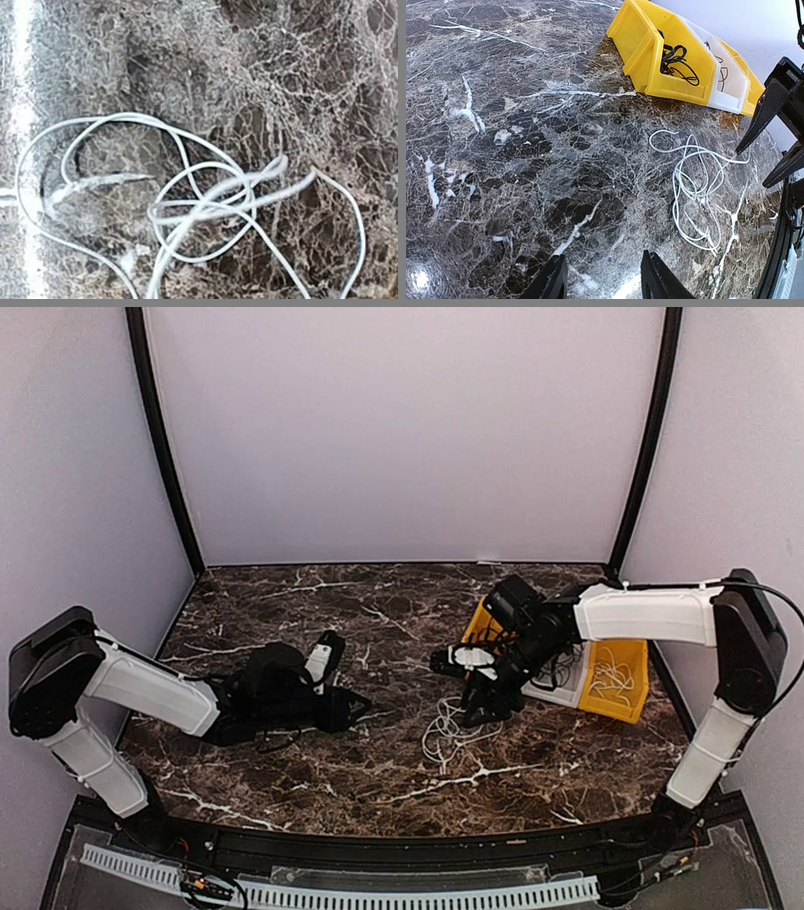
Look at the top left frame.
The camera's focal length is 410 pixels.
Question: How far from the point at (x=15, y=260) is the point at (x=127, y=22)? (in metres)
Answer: They're about 0.12 metres apart.

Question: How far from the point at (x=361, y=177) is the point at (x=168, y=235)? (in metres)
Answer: They're about 0.09 metres apart.

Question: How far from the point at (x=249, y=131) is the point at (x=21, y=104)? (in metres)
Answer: They're about 0.10 metres apart.

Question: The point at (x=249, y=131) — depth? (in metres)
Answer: 0.17 metres.

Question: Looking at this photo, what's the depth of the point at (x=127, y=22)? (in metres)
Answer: I'd estimate 0.18 metres.

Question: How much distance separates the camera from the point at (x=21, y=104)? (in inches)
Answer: Approximately 7 inches.

